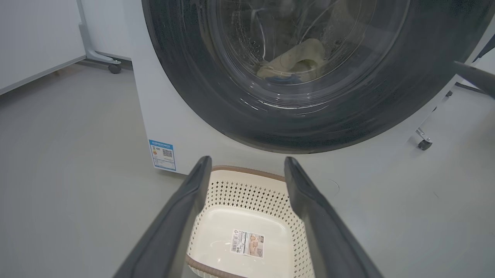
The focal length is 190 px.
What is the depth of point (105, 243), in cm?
42.0
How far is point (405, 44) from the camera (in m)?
0.271
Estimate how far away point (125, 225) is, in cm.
45.8
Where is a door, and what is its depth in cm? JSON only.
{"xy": [216, 97], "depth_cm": 34.7}
